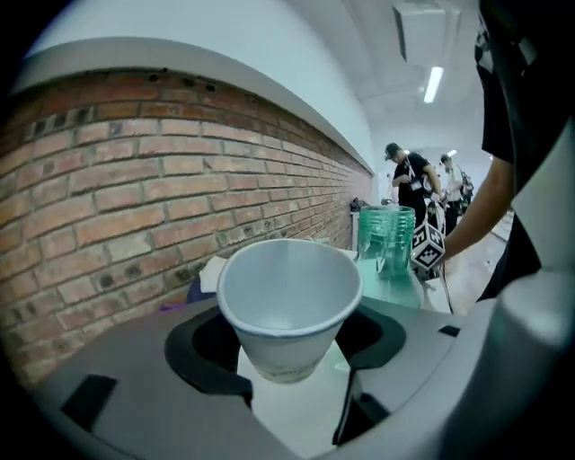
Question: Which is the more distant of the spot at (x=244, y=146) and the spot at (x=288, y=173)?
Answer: It's the spot at (x=288, y=173).

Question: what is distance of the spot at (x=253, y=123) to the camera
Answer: That's 45.6 cm.

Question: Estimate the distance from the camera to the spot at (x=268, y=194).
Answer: 54.4 cm from the camera.

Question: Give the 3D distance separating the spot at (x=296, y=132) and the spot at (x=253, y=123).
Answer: Estimated: 30.1 cm.

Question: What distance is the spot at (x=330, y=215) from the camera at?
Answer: I'd say 105.4 cm.

